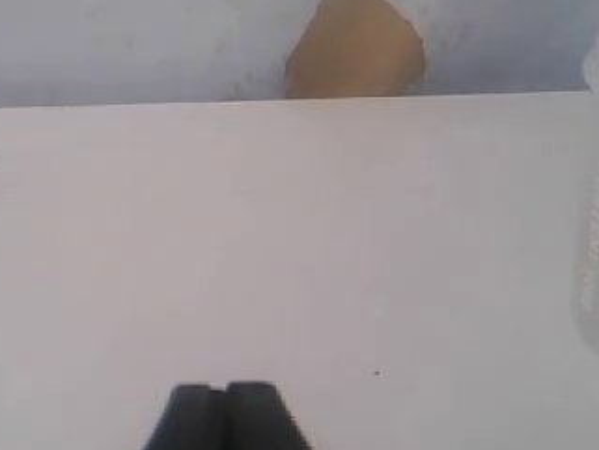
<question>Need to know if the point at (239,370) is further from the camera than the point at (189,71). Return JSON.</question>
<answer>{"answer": false}</answer>
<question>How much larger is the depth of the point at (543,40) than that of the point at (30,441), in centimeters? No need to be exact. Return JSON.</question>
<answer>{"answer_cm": 34}</answer>
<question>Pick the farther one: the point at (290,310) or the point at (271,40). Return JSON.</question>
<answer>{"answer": "point at (271,40)"}</answer>
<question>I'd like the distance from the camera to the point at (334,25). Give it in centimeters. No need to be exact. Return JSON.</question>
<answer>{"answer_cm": 70}</answer>
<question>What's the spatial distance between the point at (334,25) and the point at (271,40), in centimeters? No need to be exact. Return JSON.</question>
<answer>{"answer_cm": 5}</answer>
